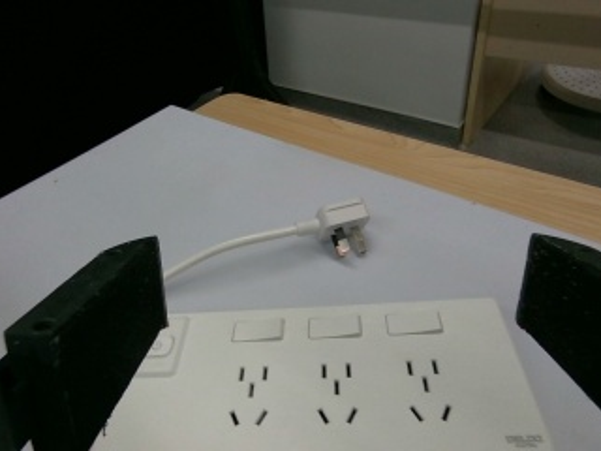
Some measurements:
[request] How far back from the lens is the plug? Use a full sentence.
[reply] The camera is separated from the plug by 29.0 centimeters.
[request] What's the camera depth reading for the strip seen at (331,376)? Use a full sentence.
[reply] Measured from the camera, the strip seen at (331,376) is 20.7 centimeters away.
